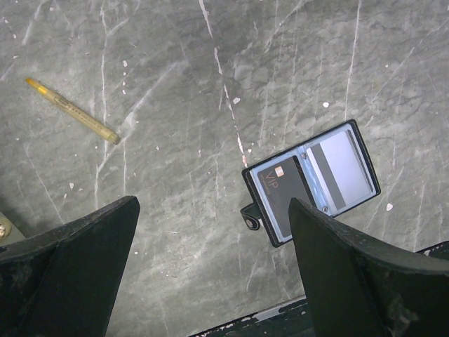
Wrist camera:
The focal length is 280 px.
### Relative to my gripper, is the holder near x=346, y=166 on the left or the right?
With respect to the fingers, the holder near x=346, y=166 is located on the right.

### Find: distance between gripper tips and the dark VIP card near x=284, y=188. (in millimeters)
The gap between the jaw tips and the dark VIP card near x=284, y=188 is about 187 millimeters.

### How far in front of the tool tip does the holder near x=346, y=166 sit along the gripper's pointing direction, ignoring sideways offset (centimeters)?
The fingertips would come level with the holder near x=346, y=166 after a forward move of 14 centimeters.

